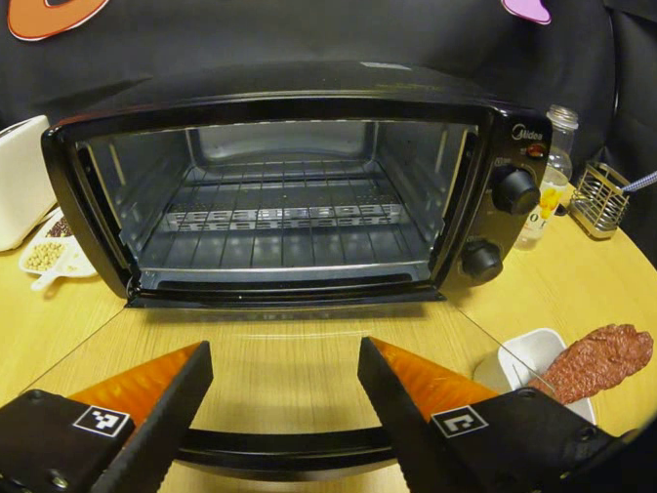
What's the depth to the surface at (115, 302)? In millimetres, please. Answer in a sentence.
Looking through the camera, the surface at (115, 302) is about 246 millimetres away.
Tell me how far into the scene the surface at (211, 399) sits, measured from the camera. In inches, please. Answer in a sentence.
The camera is separated from the surface at (211, 399) by 7.5 inches.
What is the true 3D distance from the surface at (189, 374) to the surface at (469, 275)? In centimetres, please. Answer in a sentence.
The vector from the surface at (189, 374) to the surface at (469, 275) has a length of 21.1 centimetres.
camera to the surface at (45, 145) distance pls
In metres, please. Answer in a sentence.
The surface at (45, 145) sits 0.117 metres from the camera.
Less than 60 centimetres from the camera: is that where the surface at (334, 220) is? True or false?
True
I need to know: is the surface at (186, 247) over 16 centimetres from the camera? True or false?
True
